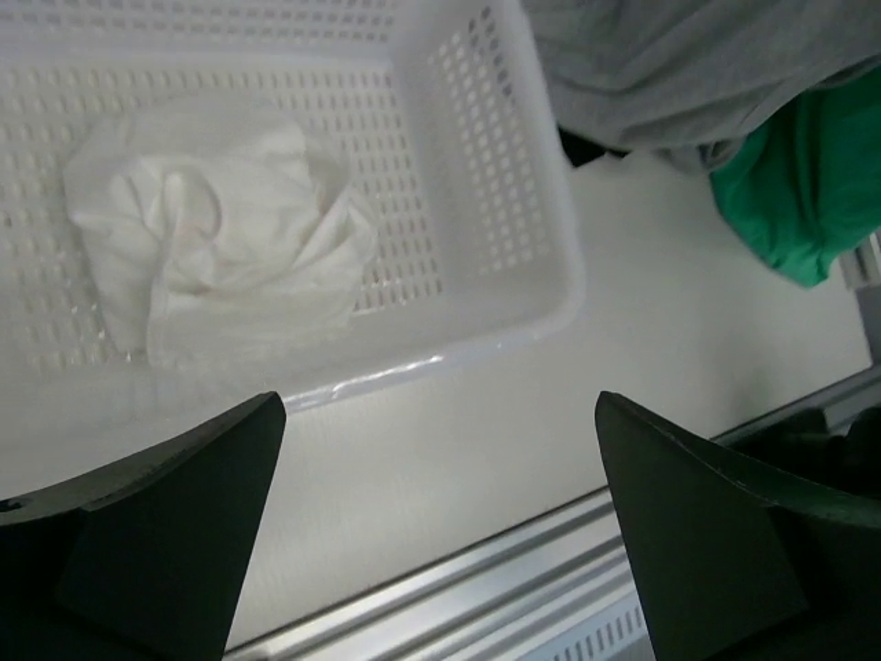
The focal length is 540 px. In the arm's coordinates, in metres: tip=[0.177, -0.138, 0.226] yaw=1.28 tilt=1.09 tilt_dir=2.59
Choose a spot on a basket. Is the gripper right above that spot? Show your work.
Basket: pixel (427, 88)
Spot straight below the gripper: (329, 408)
Offset right in the image ≈ 0.083 m
Offset up in the image ≈ 0.231 m
Image right, in the arm's axes = (cos(yaw), sin(yaw)) = (cos(1.28), sin(1.28)) = (0.287, 0.958)
Image up, in the arm's axes = (-sin(yaw), cos(yaw)) = (-0.958, 0.287)
Move = offset right × image right + offset up × image up = 0.083 × (0.287, 0.958) + 0.231 × (-0.958, 0.287) = (-0.197, 0.146) m
New position = tip + move = (0.177, -0.138) + (-0.197, 0.146) = (-0.020, 0.008) m
Length of the move = √((-0.197)² + 0.146²) = 0.245 m
Lined up (within 0.02 m)? 0.245 ≥ 0.02, so no
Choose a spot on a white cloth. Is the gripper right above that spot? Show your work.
White cloth: pixel (227, 226)
Spot straight below the gripper: (329, 408)
Offset right in the image ≈ -0.047 m
Offset up in the image ≈ 0.095 m
Image right, in the arm's axes = (cos(yaw), sin(yaw)) = (cos(1.28), sin(1.28)) = (0.287, 0.958)
Image up, in the arm's axes = (-sin(yaw), cos(yaw)) = (-0.958, 0.287)
Move = offset right × image right + offset up × image up = -0.047 × (0.287, 0.958) + 0.095 × (-0.958, 0.287) = (-0.104, -0.018) m
New position = tip + move = (0.177, -0.138) + (-0.104, -0.018) = (0.073, -0.156) m
Length of the move = √((-0.104)² + (-0.018)²) = 0.106 m
Lined up (within 0.02 m)? 0.106 ≥ 0.02, so no
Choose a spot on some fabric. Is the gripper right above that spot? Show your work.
Fabric: pixel (675, 76)
Spot straight below the gripper: (329, 408)
Offset right in the image ≈ 0.250 m
Offset up in the image ≈ 0.244 m
Image right, in the arm's axes = (cos(yaw), sin(yaw)) = (cos(1.28), sin(1.28)) = (0.287, 0.958)
Image up, in the arm's axes = (-sin(yaw), cos(yaw)) = (-0.958, 0.287)
Move = offset right × image right + offset up × image up = 0.250 × (0.287, 0.958) + 0.244 × (-0.958, 0.287) = (-0.162, 0.310) m
New position = tip + move = (0.177, -0.138) + (-0.162, 0.310) = (0.015, 0.172) m
Length of the move = √((-0.162)² + 0.310²) = 0.350 m
Lined up (within 0.02 m)? 0.350 ≥ 0.02, so no
